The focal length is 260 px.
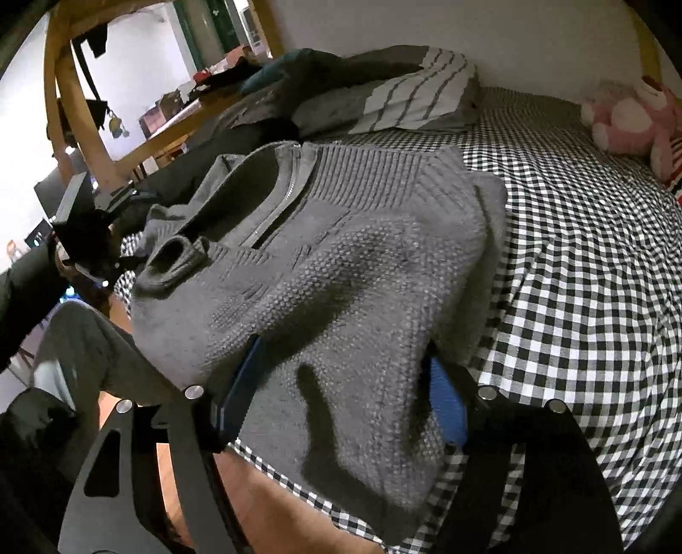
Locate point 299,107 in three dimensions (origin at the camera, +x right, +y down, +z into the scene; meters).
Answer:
(-0.110, -0.465, 0.601)

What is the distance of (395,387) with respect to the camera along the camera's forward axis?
0.098 m

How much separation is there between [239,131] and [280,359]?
51.1 cm

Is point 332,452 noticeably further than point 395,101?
No

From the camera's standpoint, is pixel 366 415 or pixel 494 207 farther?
pixel 494 207

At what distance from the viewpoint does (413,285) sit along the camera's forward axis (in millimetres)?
115

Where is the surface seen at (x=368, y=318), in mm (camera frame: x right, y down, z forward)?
(14, 18, 122)

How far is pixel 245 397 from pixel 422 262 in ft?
0.309

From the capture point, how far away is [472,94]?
518 millimetres

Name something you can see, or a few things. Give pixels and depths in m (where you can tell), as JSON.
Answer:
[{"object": "grey knitted sweater", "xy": [341, 264], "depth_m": 0.127}, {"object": "striped grey-and-white garment", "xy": [422, 94], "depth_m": 0.462}, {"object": "pink plush toy", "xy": [631, 119]}]

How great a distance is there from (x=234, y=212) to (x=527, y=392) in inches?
13.67

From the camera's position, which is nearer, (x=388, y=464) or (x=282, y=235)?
(x=388, y=464)

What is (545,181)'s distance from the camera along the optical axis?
0.240 metres

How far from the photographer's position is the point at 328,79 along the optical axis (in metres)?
0.623

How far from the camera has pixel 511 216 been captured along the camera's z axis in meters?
0.221

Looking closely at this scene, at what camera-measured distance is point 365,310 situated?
0.125 metres

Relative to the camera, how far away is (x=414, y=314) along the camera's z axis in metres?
0.107
